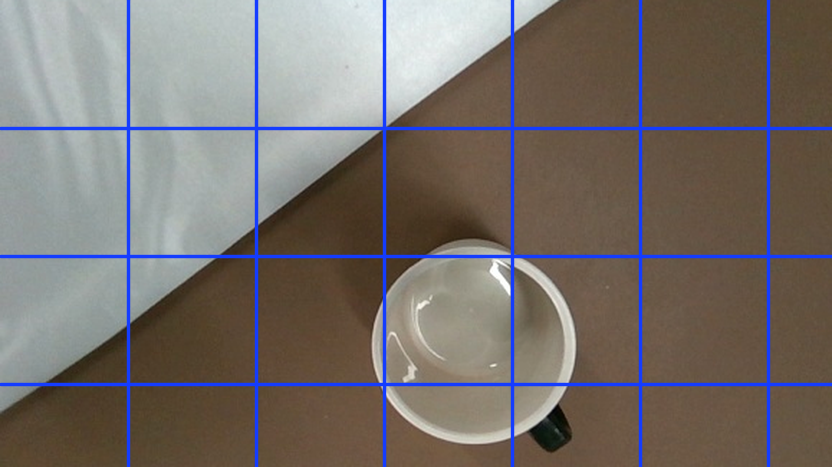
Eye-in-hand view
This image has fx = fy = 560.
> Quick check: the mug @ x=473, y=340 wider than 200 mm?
no
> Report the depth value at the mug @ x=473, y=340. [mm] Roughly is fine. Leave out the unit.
339
